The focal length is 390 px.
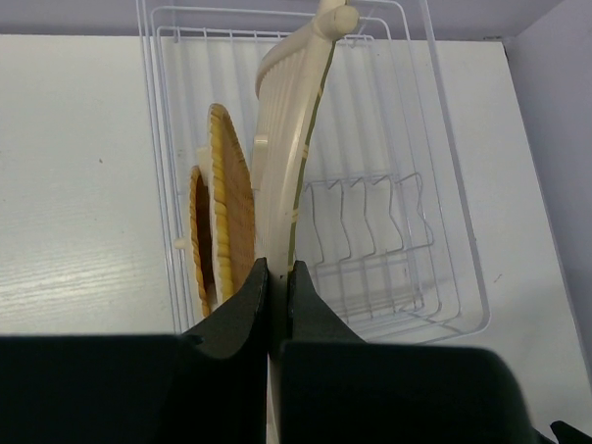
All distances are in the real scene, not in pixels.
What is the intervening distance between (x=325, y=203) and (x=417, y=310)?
178mm

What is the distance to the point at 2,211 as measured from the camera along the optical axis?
374 mm

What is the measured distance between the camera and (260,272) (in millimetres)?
126

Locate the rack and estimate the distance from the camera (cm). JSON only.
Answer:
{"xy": [428, 208], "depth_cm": 51.0}

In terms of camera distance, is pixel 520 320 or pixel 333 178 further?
pixel 520 320

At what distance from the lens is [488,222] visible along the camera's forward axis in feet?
1.755

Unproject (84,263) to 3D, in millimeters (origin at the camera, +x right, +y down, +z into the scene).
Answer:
(-214, 42, 387)

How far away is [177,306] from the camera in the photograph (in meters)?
0.406

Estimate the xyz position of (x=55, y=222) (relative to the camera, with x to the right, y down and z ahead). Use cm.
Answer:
(-24.2, 0.1, 38.5)

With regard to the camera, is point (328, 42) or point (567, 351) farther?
point (567, 351)

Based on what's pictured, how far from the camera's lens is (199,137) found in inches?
17.21

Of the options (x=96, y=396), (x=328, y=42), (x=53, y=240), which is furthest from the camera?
(x=53, y=240)

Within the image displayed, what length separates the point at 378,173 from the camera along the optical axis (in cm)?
49.5

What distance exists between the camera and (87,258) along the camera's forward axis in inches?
15.31

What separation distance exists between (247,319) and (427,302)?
1.469 feet

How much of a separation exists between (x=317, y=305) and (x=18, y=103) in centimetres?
43.5

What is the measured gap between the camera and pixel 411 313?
48.1 centimetres
